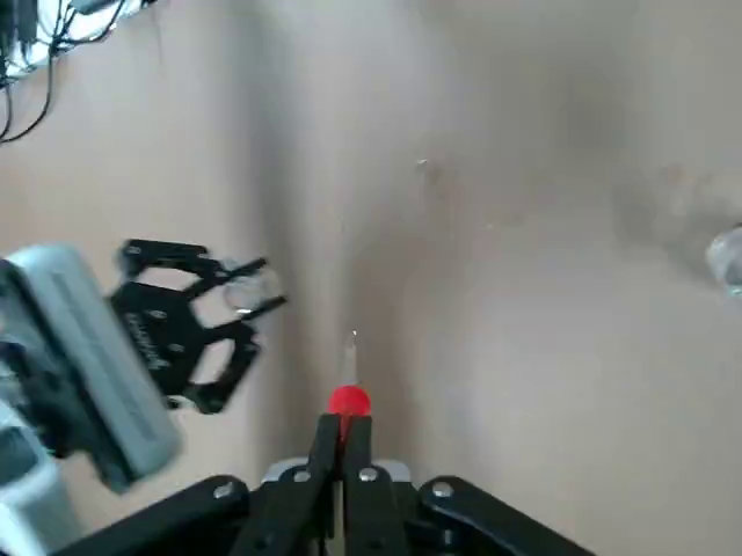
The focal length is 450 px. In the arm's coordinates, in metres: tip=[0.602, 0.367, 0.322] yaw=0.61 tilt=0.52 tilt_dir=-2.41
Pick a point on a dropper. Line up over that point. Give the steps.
Dropper: at (349, 402)
Where the gripper would land: (528, 284)
Offset right in the image ≈ -0.004 m
Offset up in the image ≈ 0.009 m (as if seen from straight overhead; perspective puts the point's pixel below the landing spot)
Image right, in the arm's axes = (cos(yaw), sin(yaw)) = (cos(0.61), sin(0.61)) = (0.820, 0.573)
Image up, in the arm's axes = (-sin(yaw), cos(yaw)) = (-0.573, 0.820)
Move = offset right · image right + offset up · image up = -0.004 · (0.820, 0.573) + 0.009 · (-0.573, 0.820) = (-0.008, 0.005) m
Goal = tip + move = (0.602, 0.367) + (-0.008, 0.005) = (0.594, 0.372) m
Length of the move = √((-0.008)² + 0.005²) = 0.009 m
Lined up before the move (within 0.02 m)? 0.009 < 0.02, so yes
